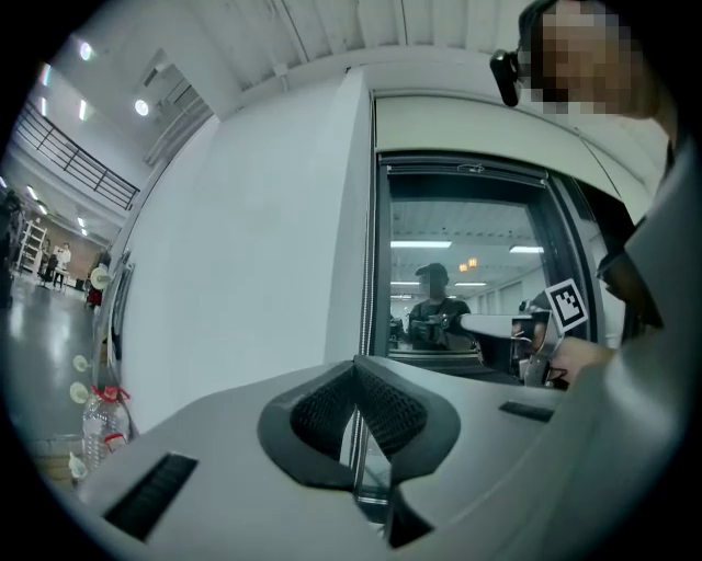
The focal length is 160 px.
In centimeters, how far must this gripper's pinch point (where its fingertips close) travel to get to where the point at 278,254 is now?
21.3

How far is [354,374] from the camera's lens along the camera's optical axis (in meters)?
0.100

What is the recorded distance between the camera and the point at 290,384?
0.068 meters

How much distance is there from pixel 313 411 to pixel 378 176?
2.312 ft

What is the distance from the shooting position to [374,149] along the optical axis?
54.5cm

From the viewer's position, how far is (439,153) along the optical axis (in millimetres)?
516

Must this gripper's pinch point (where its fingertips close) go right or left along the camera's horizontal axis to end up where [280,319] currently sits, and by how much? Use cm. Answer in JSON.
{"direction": "left", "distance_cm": 11.2}

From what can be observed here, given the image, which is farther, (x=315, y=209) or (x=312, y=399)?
(x=315, y=209)

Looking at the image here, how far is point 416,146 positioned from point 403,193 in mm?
206

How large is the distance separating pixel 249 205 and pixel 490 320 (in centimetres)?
46.3

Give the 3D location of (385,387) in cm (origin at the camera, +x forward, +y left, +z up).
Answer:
(7.5, -1.8, -5.5)

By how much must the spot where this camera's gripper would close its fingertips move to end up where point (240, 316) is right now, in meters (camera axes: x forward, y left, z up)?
(0.128, 0.187, -0.006)

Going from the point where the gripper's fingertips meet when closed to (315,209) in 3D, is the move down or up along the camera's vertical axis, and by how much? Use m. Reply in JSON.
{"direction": "up", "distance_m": 0.174}

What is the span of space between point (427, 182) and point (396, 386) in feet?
2.508

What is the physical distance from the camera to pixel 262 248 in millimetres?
262

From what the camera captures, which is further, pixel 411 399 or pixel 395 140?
pixel 395 140

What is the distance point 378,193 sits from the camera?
0.559 metres

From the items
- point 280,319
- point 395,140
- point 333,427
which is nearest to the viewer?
point 333,427

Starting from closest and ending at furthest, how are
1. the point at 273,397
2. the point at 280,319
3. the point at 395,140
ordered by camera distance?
the point at 273,397
the point at 280,319
the point at 395,140

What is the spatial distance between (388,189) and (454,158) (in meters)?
0.321

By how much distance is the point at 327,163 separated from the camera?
29.5 cm

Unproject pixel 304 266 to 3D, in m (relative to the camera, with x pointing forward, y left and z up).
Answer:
(0.243, 0.069, 0.020)

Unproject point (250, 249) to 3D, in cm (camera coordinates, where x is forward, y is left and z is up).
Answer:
(26.4, 17.6, 5.5)

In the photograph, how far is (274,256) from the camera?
0.835ft

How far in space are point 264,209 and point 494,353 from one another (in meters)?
0.465

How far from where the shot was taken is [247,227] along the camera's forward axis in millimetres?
276

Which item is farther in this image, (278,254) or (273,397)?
(278,254)
